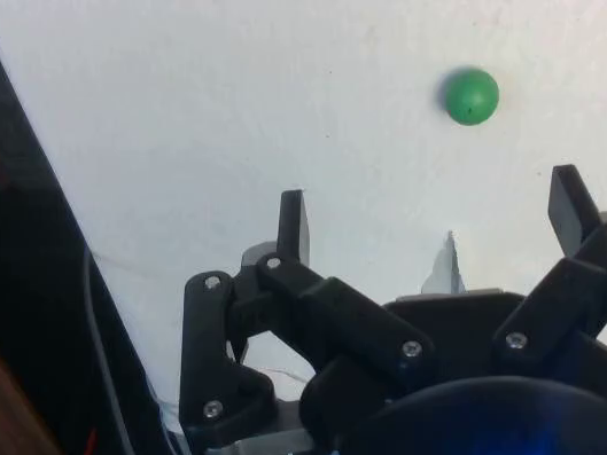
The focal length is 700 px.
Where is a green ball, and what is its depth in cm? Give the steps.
Position in the image: (469, 96)
Opposite edges: (444, 100), (498, 93)
Span in pixels = sqrt((498 - 444)**2 + (100 - 93)**2) = 54 px
Actual span ~ 4.2 cm
Depth = focal length * actual span / span in pixels = 700 * 4.2 / 54 = 54.4 cm
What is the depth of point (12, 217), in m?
1.618
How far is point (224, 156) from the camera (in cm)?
63.9
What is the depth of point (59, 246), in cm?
152.1
